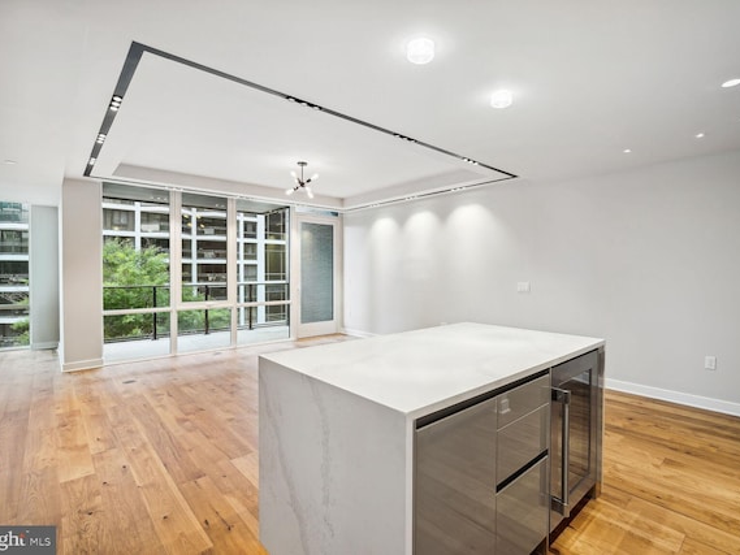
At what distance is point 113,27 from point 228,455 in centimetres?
267

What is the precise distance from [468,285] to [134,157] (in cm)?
473

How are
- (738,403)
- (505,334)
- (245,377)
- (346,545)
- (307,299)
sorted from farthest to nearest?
(307,299) → (245,377) → (738,403) → (505,334) → (346,545)

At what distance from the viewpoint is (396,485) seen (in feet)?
3.72

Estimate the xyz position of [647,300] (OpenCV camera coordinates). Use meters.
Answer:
(3.00, 0.25, 4.01)

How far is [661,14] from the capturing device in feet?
5.59

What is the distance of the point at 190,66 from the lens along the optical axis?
235cm

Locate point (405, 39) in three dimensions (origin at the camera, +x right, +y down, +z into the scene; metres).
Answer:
(0.18, -1.23, 1.96)

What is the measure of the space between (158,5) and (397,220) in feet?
17.3

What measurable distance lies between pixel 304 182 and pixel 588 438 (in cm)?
438

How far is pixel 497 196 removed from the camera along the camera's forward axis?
5.31 m

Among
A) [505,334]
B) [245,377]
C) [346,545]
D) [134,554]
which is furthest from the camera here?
[245,377]

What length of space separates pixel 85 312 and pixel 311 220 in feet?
12.7

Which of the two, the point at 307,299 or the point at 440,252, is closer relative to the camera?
the point at 440,252

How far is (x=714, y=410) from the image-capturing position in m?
3.60

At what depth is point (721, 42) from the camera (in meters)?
1.86

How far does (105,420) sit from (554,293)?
16.3 feet

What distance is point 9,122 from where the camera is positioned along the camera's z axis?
9.58 ft

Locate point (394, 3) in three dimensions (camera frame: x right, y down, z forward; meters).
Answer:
(0.11, -1.22, 1.69)

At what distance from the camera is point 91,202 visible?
5156 mm

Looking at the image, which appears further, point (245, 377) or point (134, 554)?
point (245, 377)

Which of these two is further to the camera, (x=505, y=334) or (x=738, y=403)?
(x=738, y=403)

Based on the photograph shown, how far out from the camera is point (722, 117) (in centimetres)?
274
